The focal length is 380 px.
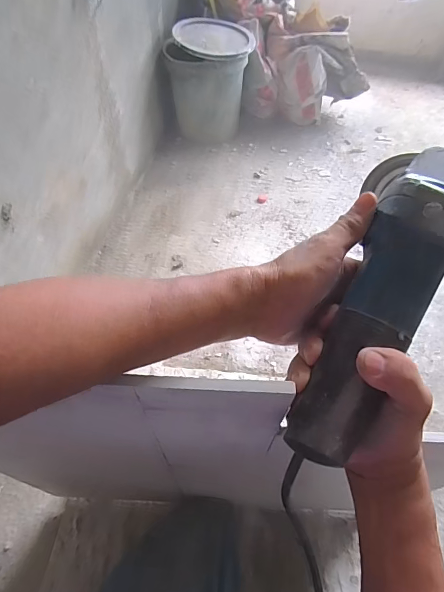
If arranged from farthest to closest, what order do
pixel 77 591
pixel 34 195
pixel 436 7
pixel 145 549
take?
1. pixel 436 7
2. pixel 34 195
3. pixel 77 591
4. pixel 145 549

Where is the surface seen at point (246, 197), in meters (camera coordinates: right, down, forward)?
(0.086, -0.340, 1.322)

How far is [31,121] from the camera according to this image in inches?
30.27

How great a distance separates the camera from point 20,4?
2.236ft

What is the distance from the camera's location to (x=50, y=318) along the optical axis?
0.208 m

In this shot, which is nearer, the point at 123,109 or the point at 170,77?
the point at 123,109

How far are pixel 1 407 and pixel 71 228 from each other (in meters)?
0.871

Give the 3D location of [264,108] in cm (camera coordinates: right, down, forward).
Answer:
(17.3, -76.4, 155.7)

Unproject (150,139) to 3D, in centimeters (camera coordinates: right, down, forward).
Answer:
(-26.3, -57.6, 141.0)

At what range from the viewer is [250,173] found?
1.404 metres

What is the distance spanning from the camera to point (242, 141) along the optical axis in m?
1.511

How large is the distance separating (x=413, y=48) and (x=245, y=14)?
36.33 inches

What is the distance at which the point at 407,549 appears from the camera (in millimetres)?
270

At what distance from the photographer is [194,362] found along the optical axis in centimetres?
94.6

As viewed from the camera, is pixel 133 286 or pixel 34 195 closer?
pixel 133 286

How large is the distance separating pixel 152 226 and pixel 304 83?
803 millimetres

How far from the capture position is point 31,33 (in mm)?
722

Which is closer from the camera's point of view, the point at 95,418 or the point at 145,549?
the point at 145,549

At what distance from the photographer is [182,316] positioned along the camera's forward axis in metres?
0.250

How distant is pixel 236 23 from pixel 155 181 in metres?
0.627

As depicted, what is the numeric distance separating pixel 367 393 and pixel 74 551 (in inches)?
26.35

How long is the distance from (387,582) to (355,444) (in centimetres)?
10.1

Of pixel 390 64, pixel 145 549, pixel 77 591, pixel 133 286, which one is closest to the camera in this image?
pixel 133 286
